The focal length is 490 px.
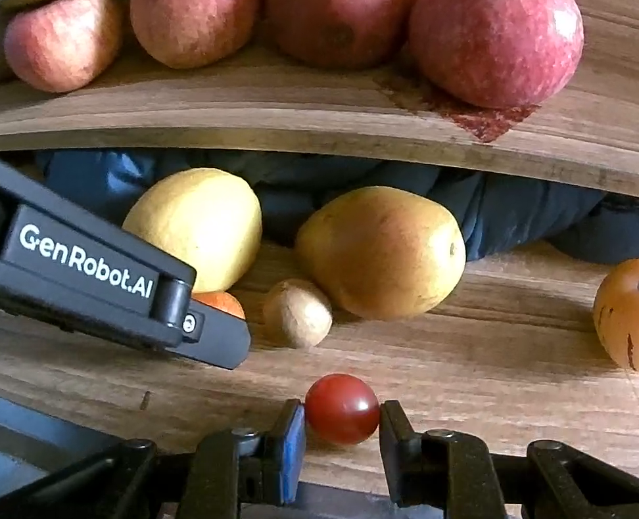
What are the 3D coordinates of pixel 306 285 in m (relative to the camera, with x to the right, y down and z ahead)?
(-0.005, 0.010, 0.185)

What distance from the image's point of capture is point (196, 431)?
0.563 ft

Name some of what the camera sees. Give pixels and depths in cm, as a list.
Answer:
- little cherry tomato [342, 408]: 13.5 cm

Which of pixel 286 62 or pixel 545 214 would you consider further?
pixel 286 62

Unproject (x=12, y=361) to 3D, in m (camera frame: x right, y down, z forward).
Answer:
(-0.147, 0.045, 0.197)

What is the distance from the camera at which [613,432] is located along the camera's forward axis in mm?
153

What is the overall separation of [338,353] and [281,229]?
64 mm

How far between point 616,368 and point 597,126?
100 millimetres

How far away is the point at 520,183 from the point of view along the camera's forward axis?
0.183 metres

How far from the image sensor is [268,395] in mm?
179

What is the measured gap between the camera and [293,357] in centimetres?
18.9

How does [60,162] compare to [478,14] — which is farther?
[60,162]

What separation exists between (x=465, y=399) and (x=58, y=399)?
166 mm

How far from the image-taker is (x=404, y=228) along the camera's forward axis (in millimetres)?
166

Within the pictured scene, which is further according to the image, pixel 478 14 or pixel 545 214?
pixel 545 214

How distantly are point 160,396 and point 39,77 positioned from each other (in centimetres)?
16.3

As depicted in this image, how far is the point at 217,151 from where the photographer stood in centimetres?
20.2

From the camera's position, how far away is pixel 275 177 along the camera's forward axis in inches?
7.97
